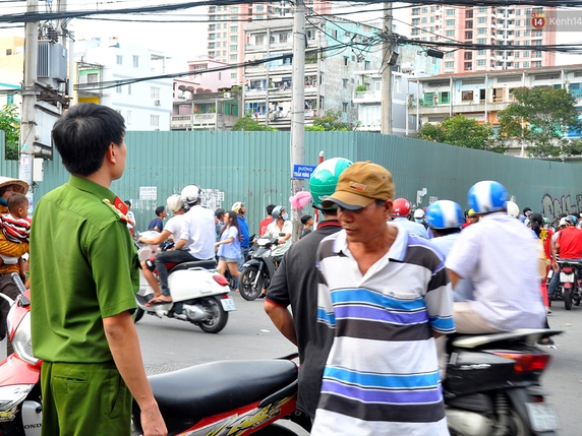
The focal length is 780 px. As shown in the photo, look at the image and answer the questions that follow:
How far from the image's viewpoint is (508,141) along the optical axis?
2926 inches

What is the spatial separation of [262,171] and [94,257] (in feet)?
62.2

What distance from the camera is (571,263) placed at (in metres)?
13.9

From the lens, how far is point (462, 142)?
65.2 m

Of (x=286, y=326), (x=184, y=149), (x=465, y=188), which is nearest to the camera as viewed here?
(x=286, y=326)

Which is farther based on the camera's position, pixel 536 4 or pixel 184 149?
pixel 184 149

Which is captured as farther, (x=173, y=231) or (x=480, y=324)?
(x=173, y=231)

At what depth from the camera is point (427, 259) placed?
2895 mm

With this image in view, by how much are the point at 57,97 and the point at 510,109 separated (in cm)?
5295

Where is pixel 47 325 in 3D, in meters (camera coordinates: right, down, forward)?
(-0.89, 0.39, 2.85)

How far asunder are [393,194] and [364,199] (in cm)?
13

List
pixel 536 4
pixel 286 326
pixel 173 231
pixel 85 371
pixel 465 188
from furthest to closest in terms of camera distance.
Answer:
pixel 465 188, pixel 536 4, pixel 173 231, pixel 286 326, pixel 85 371

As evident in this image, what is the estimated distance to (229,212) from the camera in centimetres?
1540

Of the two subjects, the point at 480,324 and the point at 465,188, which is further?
the point at 465,188

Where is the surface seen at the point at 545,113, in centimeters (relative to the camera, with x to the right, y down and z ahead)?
(2068, -851, 6396)

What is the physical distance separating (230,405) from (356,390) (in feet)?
3.01

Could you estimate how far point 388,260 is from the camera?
2.86m

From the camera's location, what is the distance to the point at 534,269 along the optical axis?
498cm

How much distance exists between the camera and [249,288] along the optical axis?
47.8ft

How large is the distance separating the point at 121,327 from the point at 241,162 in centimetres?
1926

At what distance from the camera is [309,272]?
336cm

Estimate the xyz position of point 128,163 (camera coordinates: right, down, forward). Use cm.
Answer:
(-461, -156, 2221)

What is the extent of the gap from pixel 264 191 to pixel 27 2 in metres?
8.07
